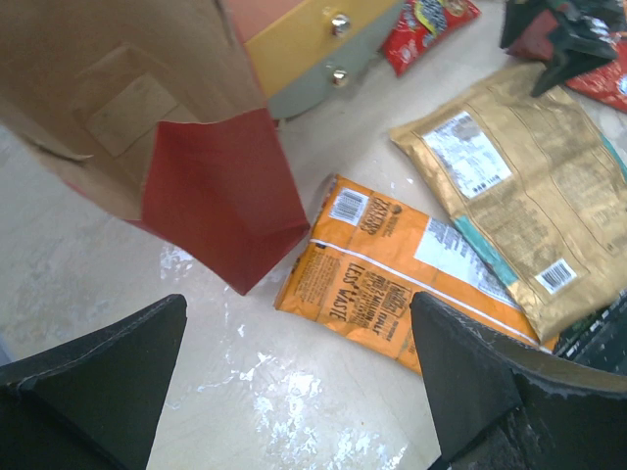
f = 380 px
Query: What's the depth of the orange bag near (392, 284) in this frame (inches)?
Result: 16.0 inches
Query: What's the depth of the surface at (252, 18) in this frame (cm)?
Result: 29.2 centimetres
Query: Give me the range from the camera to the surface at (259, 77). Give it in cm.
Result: 34.9 centimetres
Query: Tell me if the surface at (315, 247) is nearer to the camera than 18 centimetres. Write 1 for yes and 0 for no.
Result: 0
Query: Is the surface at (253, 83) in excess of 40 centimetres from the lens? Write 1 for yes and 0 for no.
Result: 0
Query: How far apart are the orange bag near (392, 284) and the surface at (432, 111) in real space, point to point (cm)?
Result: 22.8 centimetres
